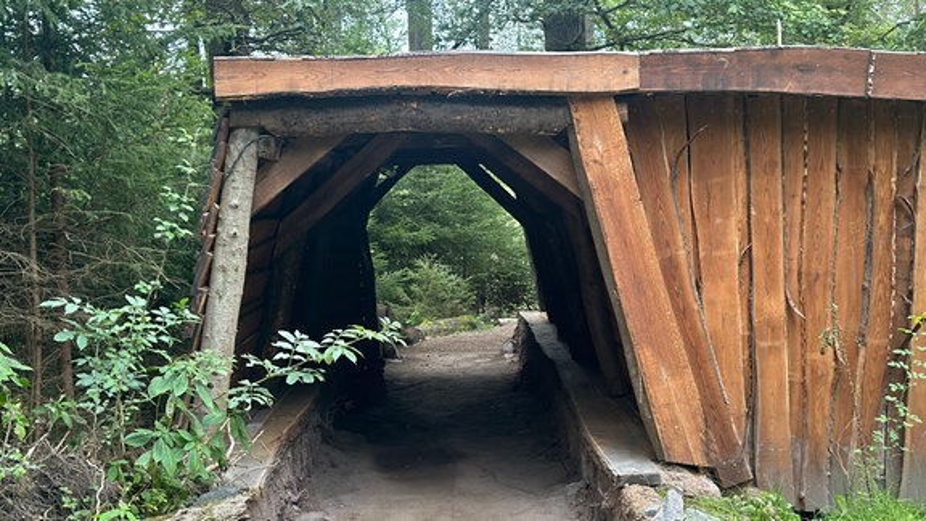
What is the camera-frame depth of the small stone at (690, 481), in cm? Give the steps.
Opposite edges: (661, 475), (721, 491)
True size across the line of sight ~ 34.9 cm
Size in the image = sqrt((721 - 661)**2 + (491 - 475)**2) = 62 px
Focal length ~ 790 px
Depth = focal length * true size / size in the image = 790 * 34.9 / 62 = 444.7 cm
